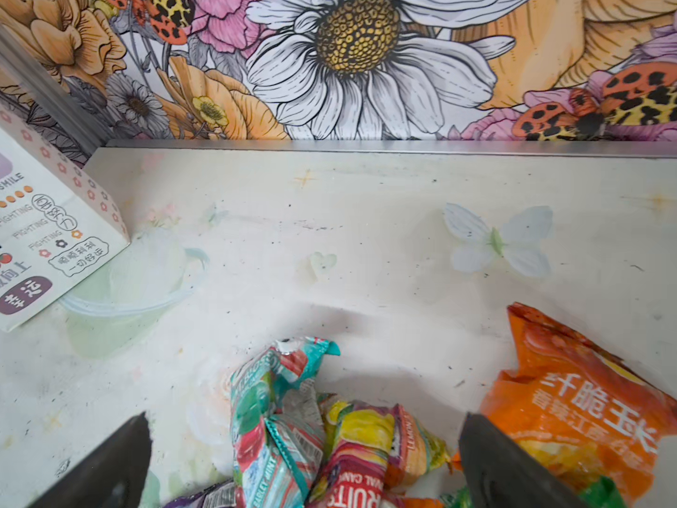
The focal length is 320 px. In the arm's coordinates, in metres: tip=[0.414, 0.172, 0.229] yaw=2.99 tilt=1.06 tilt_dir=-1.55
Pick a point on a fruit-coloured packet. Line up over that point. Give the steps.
Fruit-coloured packet: pixel (275, 422)
Spot straight below the gripper: (369, 451)
Error right in the image ≈ -0.064 m
Error up in the image ≈ 0.019 m
Image right, in the arm's axes = (cos(yaw), sin(yaw)) = (cos(2.99), sin(2.99)) = (-0.989, 0.151)
Image up, in the arm's axes = (-sin(yaw), cos(yaw)) = (-0.151, -0.989)
Move = error right × image right + error up × image up = -0.064 × (-0.989, 0.151) + 0.019 × (-0.151, -0.989) = (0.060, -0.028) m
Target = tip + move = (0.414, 0.172) + (0.060, -0.028) = (0.474, 0.144) m
Length of the move = √(0.060² + (-0.028)²) = 0.066 m
Already lined up (within 0.02 m)? 0.066 ≥ 0.02, so no
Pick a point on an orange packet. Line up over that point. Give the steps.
Orange packet: pixel (573, 406)
Spot straight below the gripper: (369, 451)
Error right in the image ≈ 0.128 m
Error up in the image ≈ 0.019 m
Image right, in the arm's axes = (cos(yaw), sin(yaw)) = (cos(2.99), sin(2.99)) = (-0.989, 0.151)
Image up, in the arm's axes = (-sin(yaw), cos(yaw)) = (-0.151, -0.989)
Move = error right × image right + error up × image up = 0.128 × (-0.989, 0.151) + 0.019 × (-0.151, -0.989) = (-0.129, 0.001) m
Target = tip + move = (0.414, 0.172) + (-0.129, 0.001) = (0.285, 0.173) m
Length of the move = √((-0.129)² + 0.001²) = 0.129 m
Already lined up (within 0.02 m)? 0.129 ≥ 0.02, so no
